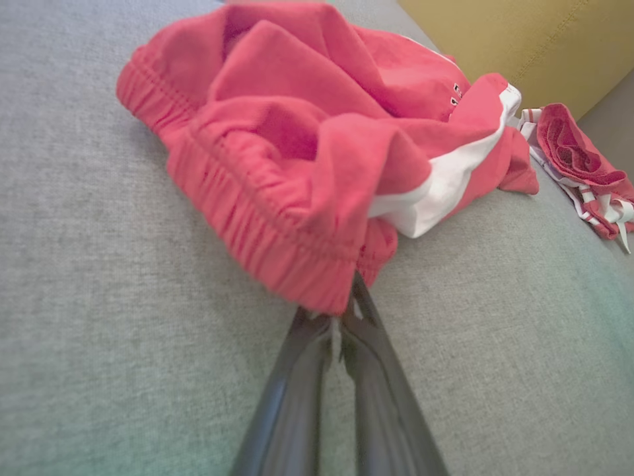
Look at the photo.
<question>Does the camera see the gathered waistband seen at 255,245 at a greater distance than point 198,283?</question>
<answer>nope</answer>
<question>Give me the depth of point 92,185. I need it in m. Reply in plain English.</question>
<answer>Point 92,185 has a depth from the camera of 0.108 m.</answer>
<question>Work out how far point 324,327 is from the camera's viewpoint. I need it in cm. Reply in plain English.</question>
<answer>Point 324,327 is at a depth of 8.0 cm.</answer>
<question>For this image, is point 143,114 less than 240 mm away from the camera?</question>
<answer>yep</answer>
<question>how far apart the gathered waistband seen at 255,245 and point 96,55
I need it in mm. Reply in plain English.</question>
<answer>As the crow flies, the gathered waistband seen at 255,245 to point 96,55 is 136 mm.</answer>
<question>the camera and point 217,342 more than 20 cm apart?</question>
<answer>nope</answer>
